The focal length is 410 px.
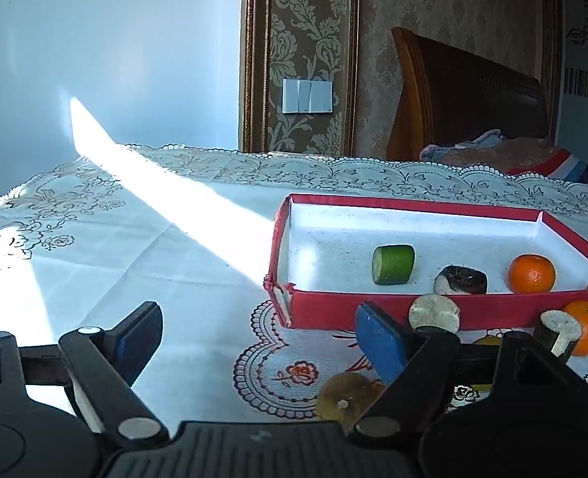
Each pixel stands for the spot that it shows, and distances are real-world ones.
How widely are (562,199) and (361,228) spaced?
45.3 cm

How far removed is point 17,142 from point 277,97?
63.3 centimetres

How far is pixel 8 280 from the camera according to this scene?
0.272 metres

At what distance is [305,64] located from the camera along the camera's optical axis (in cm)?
100.0

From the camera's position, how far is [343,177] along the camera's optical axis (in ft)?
2.068

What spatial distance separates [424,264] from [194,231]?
0.224 m

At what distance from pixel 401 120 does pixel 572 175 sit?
991 millimetres

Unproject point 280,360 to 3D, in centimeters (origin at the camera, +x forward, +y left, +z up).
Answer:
(23.6, 0.7, -7.2)

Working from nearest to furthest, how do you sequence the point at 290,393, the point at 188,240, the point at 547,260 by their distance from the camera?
the point at 290,393 < the point at 547,260 < the point at 188,240

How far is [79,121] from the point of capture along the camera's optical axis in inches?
30.22

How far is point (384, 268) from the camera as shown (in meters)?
0.314

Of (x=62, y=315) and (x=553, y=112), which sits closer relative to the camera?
(x=62, y=315)

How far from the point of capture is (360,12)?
3.487 ft

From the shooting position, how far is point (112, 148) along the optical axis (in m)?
0.740

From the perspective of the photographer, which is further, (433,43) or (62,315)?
(433,43)

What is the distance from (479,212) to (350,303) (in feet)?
0.854

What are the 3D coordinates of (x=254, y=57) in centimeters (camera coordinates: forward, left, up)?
(88.6, 8.9, 42.3)

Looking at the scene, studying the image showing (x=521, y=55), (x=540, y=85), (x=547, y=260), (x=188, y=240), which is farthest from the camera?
(x=540, y=85)

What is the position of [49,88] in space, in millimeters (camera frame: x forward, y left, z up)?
(697, 507, 309)

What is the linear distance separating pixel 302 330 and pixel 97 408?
20.6cm

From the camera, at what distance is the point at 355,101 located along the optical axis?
1160 mm

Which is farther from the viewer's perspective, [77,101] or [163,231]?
[77,101]

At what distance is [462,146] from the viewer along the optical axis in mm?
1448
